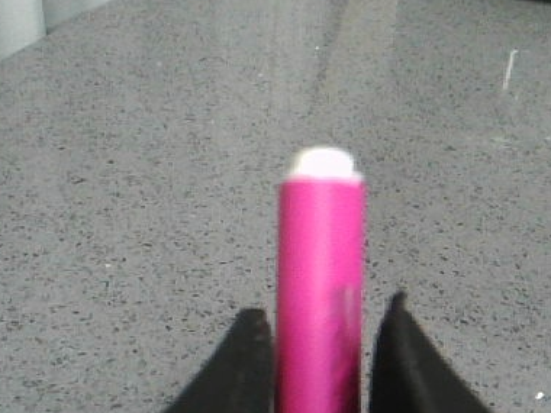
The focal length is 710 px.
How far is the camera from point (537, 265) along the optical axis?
341mm

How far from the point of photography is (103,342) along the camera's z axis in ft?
0.953

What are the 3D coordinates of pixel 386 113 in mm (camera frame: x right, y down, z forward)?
(69, -58, 440)

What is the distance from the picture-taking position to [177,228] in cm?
34.4

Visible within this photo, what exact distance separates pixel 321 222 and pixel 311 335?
17 millimetres

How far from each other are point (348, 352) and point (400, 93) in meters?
0.369

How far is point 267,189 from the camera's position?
0.372 meters

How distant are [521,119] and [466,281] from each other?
0.164 meters

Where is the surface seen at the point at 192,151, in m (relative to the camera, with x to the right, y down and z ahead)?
(-0.045, -0.030, 0.393)

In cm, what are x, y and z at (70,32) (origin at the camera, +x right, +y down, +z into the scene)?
(-13.7, -11.7, 48.7)

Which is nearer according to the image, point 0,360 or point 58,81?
point 0,360

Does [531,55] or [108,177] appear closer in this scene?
[108,177]

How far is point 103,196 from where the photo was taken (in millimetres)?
358

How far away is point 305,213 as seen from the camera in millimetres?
108

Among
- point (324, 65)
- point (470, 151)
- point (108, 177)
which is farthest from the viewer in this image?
point (324, 65)

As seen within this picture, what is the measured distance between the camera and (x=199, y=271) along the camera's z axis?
32.4cm

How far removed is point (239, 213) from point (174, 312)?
6.9 cm

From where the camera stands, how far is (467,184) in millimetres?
387

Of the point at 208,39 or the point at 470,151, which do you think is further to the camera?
the point at 208,39

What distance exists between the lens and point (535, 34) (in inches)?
21.69

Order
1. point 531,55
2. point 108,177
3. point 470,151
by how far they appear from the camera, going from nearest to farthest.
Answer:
point 108,177
point 470,151
point 531,55

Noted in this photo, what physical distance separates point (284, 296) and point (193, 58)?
383mm

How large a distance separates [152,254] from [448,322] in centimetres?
13.5
